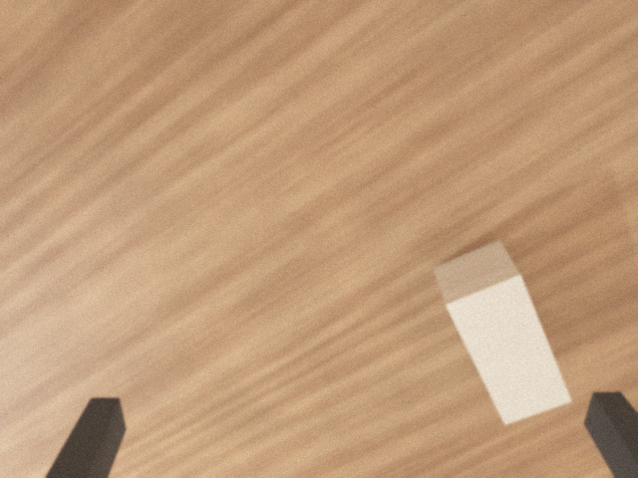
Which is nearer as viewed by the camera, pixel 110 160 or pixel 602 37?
pixel 602 37

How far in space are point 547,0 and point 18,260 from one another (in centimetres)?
25.4

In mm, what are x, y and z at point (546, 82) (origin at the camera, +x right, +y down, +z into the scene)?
(92, -63, 227)

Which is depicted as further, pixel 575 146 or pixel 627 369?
pixel 627 369

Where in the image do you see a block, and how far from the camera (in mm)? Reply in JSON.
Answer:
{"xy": [501, 332], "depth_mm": 251}

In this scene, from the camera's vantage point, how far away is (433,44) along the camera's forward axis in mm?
219

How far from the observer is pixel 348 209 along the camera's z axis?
25.4cm

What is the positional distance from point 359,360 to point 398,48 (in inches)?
6.27

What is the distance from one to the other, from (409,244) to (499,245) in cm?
4.1

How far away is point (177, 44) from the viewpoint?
0.22 meters

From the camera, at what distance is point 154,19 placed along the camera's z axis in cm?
21.4

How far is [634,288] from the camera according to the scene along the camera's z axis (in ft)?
0.91

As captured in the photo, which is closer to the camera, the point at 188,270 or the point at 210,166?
the point at 210,166

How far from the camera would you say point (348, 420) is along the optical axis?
319mm

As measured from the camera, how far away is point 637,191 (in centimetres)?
25.2

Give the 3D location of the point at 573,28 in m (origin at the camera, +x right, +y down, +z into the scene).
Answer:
(0.098, -0.081, 0.217)

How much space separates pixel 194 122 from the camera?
234mm

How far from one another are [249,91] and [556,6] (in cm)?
12.2
